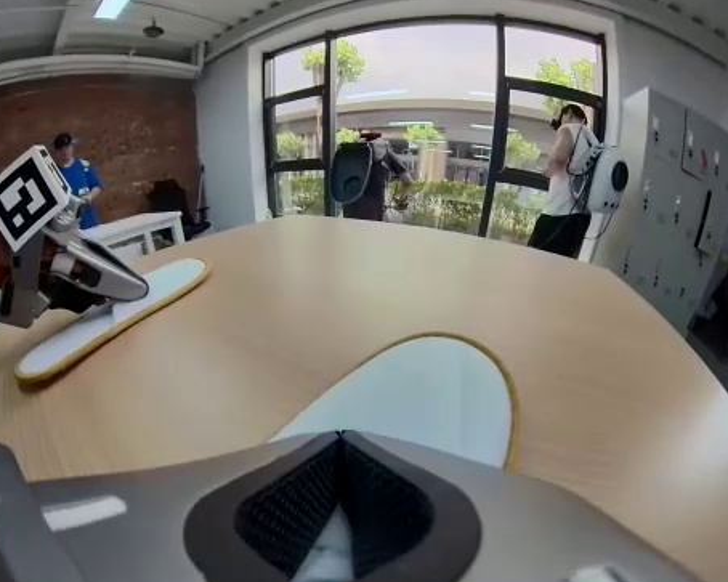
which farther the surface at (566, 327) vs the surface at (140, 218) ... The surface at (140, 218).
nearer item, the surface at (220, 388) vs the surface at (473, 181) ... The surface at (220, 388).
viewer distance to the surface at (165, 177) ... 93 inches.
estimated 3D distance, the surface at (566, 327) to the surface at (140, 218) ... 71 inches.
range the surface at (217, 284) to the surface at (165, 177) ... 134 inches.
